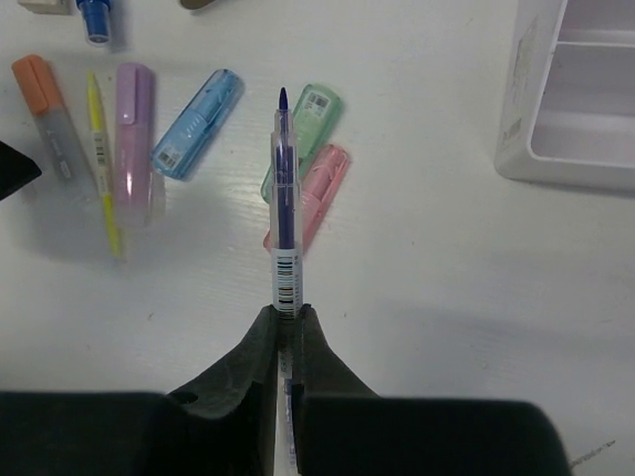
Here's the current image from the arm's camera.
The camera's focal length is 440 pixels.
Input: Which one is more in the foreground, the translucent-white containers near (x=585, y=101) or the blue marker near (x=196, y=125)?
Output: the translucent-white containers
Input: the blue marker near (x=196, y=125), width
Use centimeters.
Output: 2.6 cm
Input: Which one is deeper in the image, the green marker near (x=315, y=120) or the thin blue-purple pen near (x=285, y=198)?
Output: the green marker
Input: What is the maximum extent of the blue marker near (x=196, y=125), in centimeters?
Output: 8.5 cm
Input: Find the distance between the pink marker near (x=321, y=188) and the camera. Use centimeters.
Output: 28.9 cm
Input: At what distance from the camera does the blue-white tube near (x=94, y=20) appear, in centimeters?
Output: 29.6 cm
